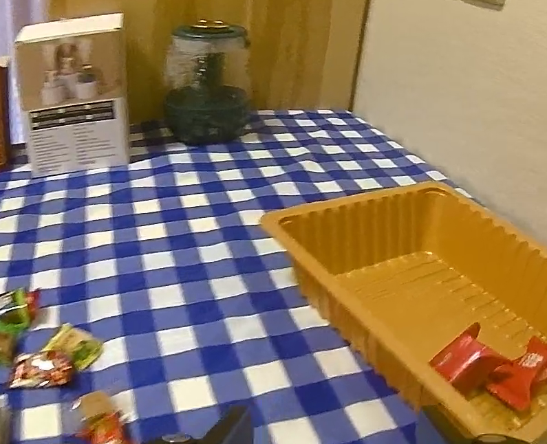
Find which of the spot at pixel <312, 14> and the spot at pixel <446, 398> lies farther from the camera. Use a full sentence.
Answer:
Comparing the spot at pixel <446, 398> and the spot at pixel <312, 14>, the more distant object is the spot at pixel <312, 14>.
What distance separates the spot at pixel <370, 368> from the camera (inches)? Use a full sentence.
Answer:
The camera is separated from the spot at pixel <370, 368> by 13.9 inches.
Which of the spot at pixel <495, 362> and the spot at pixel <187, 115> is at the front, depth-wise? Use a full sentence.
Answer:
Between the spot at pixel <495, 362> and the spot at pixel <187, 115>, the one closer to the camera is the spot at pixel <495, 362>.
Please determine whether the spot at pixel <79, 387> is closer to the camera than the spot at pixel <105, 436>.
Answer:
no
Judging from the image, how far is the spot at pixel <105, 436> from the spot at pixel <495, 362> (inches)? Use a full sentence.
Answer:
The 3D distance between the spot at pixel <105, 436> and the spot at pixel <495, 362> comes to 10.1 inches.
